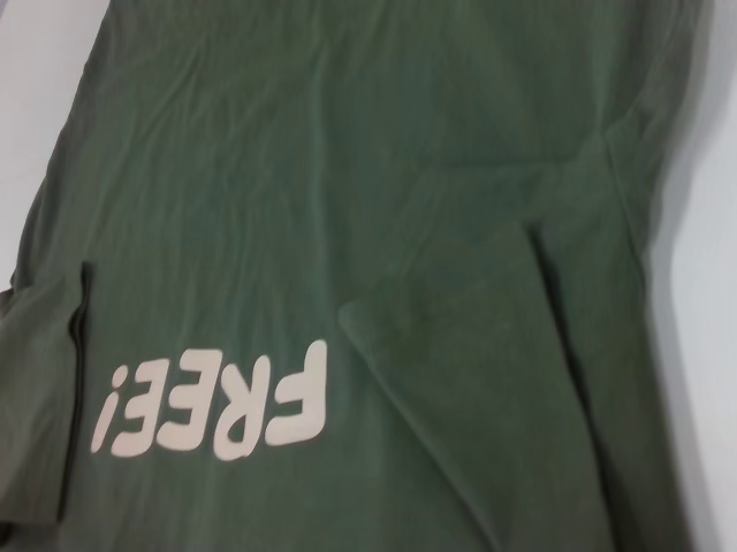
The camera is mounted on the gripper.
depth of the spot at pixel (697,41)
No need to be exact.
Around 27 centimetres.
How far does the camera sit from the spot at pixel (226,124)? No need to be exact.
Around 46 centimetres.
Need depth of the spot at pixel (134,405) from the camera. No need to be exact.
Around 40 centimetres.
The spot at pixel (669,136) vs the spot at pixel (184,322): is the first one farther from the camera? True or false?
False.
Let me check the distance from the spot at pixel (669,136) to the spot at pixel (134,405). No need to be exact.
Around 31 centimetres.
In this picture, how far from the camera is the spot at pixel (440,407)? No need to be exact.
Around 27 centimetres.
Estimate the distance from the camera to the spot at pixel (545,225). No need to be exact.
Around 27 centimetres.
So how far is the spot at pixel (184,322) from the spot at pixel (545,225)? No need to be exact.
Around 22 centimetres.
